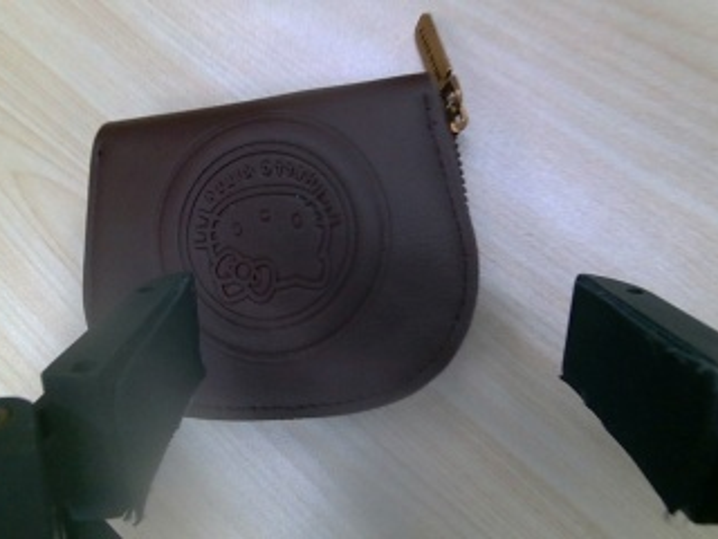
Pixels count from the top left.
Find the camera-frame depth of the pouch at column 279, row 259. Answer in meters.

Around 0.125 meters.

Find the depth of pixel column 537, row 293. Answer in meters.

Around 0.141 meters.

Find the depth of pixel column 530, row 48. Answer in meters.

Around 0.142 meters.

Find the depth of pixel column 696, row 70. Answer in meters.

Around 0.135 meters.

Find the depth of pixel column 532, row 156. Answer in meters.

Around 0.142 meters.

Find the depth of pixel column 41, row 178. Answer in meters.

Around 0.171 meters.

